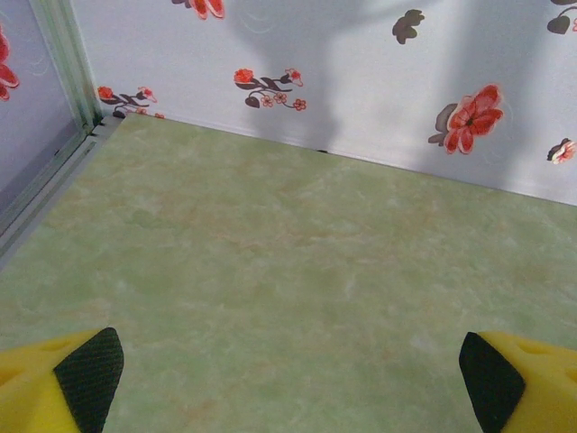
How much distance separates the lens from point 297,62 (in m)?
0.50

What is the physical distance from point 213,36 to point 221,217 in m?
0.26

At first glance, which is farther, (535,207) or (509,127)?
(535,207)

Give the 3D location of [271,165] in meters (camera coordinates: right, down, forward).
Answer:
(-0.027, -0.081, 0.566)

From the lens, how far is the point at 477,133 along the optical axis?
543 millimetres

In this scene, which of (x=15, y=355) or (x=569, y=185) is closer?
(x=15, y=355)

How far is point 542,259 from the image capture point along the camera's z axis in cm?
52.0

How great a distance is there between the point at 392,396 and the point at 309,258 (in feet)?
0.60

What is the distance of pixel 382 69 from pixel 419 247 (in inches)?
10.07

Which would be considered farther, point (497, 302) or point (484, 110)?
point (484, 110)

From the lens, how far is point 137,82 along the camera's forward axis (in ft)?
1.85

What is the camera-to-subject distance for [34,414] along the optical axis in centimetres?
6.4

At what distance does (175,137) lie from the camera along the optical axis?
0.58 m

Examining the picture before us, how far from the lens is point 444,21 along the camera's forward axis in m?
0.44

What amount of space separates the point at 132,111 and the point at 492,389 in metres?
0.65

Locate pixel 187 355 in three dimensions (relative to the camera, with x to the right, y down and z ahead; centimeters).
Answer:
(-10.3, 14.3, 36.2)

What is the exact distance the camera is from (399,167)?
0.61 metres

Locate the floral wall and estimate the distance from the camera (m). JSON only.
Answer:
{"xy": [361, 81], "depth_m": 0.511}
